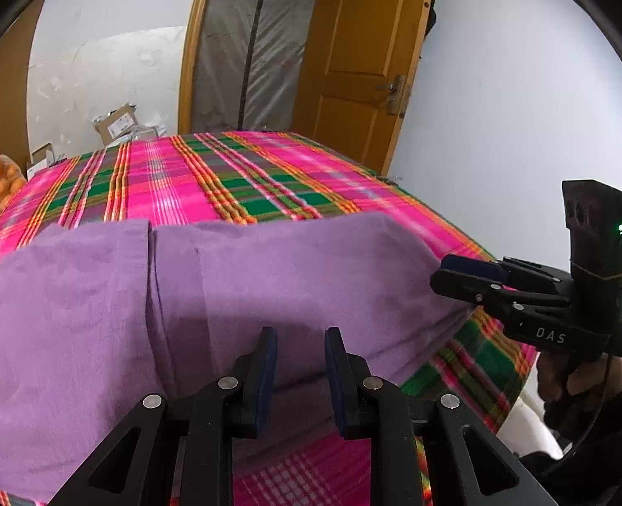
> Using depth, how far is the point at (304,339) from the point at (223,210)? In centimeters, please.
Roughly 18 centimeters.
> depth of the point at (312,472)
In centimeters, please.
It's 9 centimeters away.
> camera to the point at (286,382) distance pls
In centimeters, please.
About 11 centimeters.
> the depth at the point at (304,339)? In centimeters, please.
Roughly 13 centimeters from the viewpoint.
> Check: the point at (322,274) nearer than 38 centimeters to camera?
yes
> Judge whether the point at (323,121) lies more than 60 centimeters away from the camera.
yes
